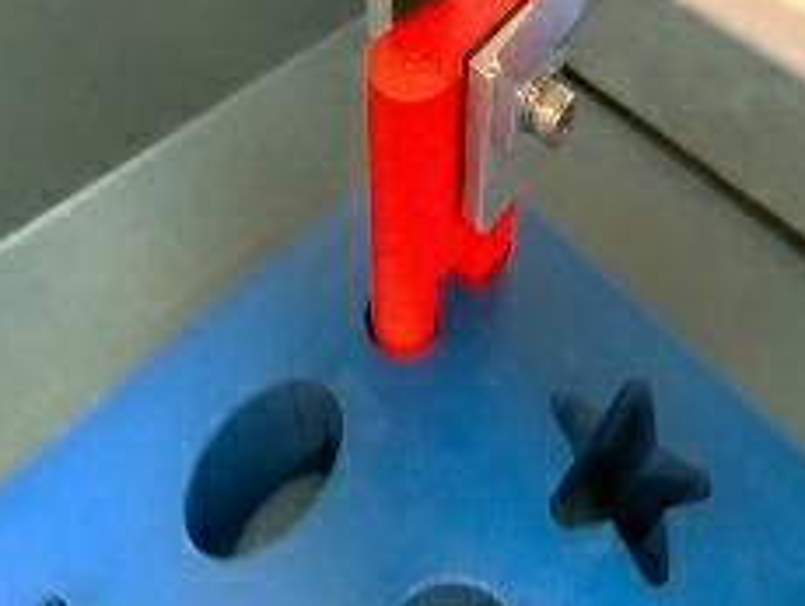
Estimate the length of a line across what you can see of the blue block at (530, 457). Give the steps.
True size: about 21.3 cm
Edges: (33, 457), (803, 457)
Size in the image = 803 - 33 = 770 px
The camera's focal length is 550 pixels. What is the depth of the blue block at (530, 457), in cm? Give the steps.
Depth = focal length * true size / size in the image = 550 * 21.3 / 770 = 15.2 cm
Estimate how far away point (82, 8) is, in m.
0.24
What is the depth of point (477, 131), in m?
0.12
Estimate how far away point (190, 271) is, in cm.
23.9
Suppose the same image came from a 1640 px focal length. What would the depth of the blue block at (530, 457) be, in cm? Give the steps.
Depth = focal length * true size / size in the image = 1640 * 21.3 / 770 = 45.4 cm
